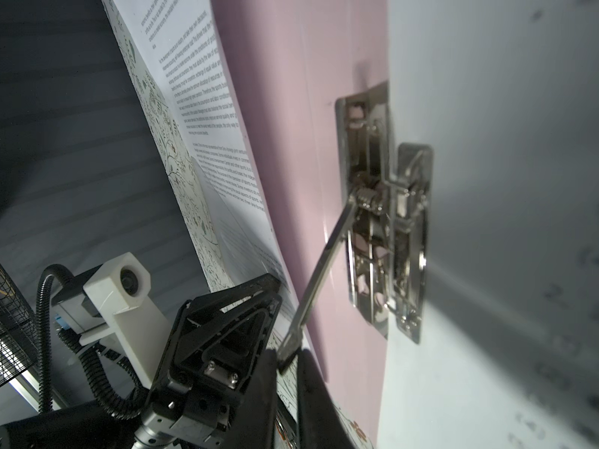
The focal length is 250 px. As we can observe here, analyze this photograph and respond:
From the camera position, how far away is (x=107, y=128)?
45.9 cm

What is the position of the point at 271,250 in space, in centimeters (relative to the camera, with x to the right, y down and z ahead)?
(-2.1, 1.8, 19.0)

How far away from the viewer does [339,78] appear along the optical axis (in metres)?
0.082

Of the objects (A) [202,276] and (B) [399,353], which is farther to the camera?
(A) [202,276]

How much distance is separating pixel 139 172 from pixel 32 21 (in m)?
0.257

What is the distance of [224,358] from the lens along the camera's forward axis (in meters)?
0.185

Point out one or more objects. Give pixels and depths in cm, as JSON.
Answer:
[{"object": "metal clip", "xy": [383, 217], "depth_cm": 8.6}]

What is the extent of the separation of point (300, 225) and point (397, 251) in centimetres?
6.3

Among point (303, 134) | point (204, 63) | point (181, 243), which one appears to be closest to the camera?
point (303, 134)

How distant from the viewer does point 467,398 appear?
0.091m

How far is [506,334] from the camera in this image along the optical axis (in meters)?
0.071

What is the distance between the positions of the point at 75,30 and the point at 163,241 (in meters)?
0.391

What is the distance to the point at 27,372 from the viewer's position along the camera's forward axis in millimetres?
463

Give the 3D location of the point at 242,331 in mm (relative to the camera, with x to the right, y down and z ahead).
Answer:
(-45, 78, 197)

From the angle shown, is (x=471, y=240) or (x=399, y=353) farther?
(x=399, y=353)

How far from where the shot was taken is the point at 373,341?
128mm

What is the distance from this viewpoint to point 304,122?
101 mm

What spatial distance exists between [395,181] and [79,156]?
1.905 feet
